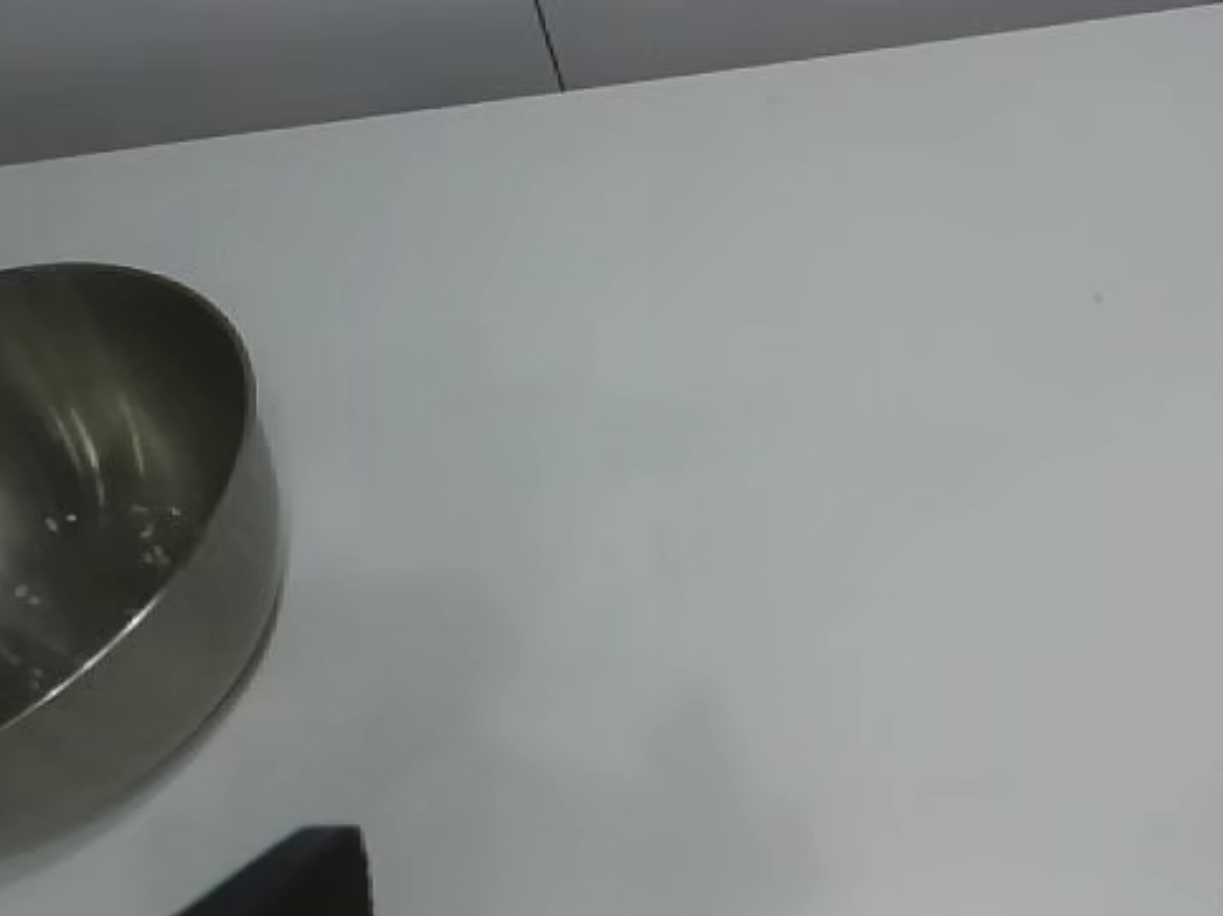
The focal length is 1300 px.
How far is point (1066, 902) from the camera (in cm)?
35.1
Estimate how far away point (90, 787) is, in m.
0.375
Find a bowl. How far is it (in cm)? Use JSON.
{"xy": [196, 597], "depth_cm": 37.1}
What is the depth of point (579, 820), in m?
0.387
